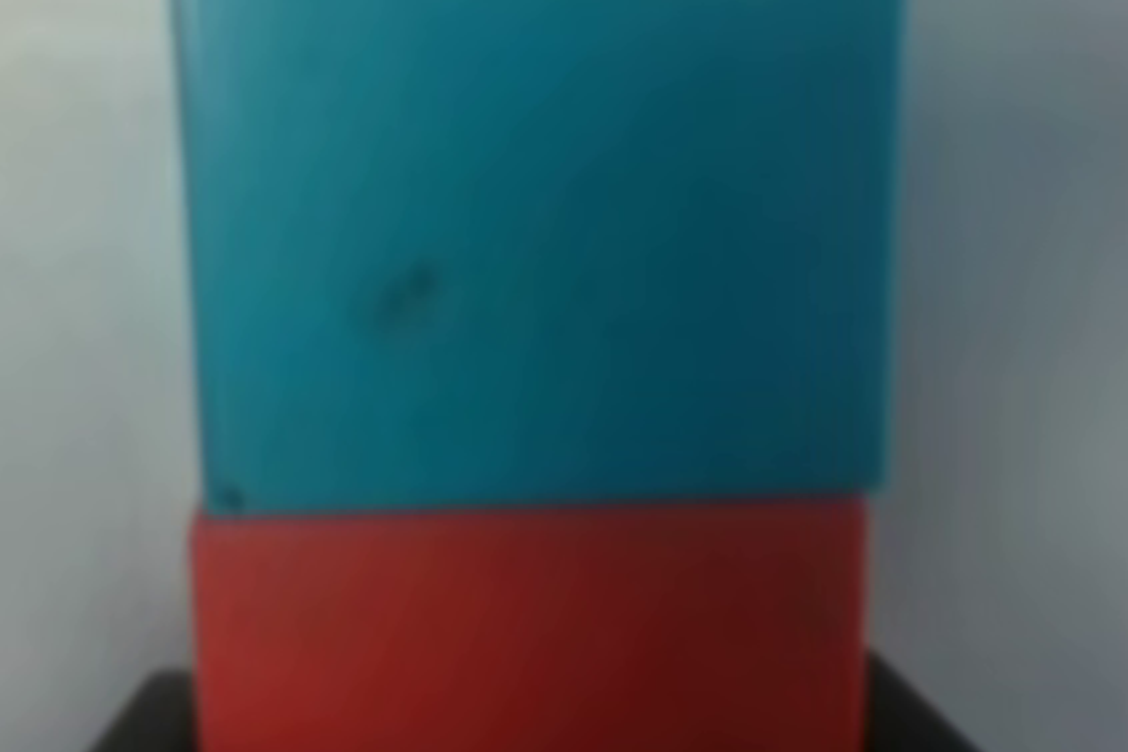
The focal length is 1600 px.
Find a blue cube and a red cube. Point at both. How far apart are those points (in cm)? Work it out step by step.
Blue cube: at (532, 134), depth ~ 8.7 cm
Red cube: at (532, 734), depth ~ 9.6 cm
Offset in the image plane ~ 3.5 cm
Depth offset = 9.6 - 8.7 = 0.9 cm
Distance = sqrt(offset in the image plane**2 + depth offset**2) = sqrt(3.5**2 + 0.9**2) = 3.6 cm
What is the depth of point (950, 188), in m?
0.137
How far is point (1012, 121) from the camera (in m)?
0.136
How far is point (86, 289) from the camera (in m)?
0.131
